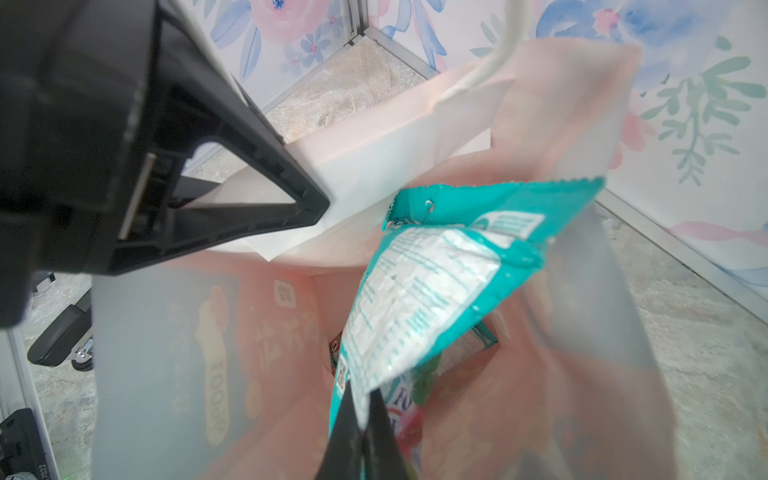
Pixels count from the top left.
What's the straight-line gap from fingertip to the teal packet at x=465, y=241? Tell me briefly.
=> My estimate: 6.2 centimetres.
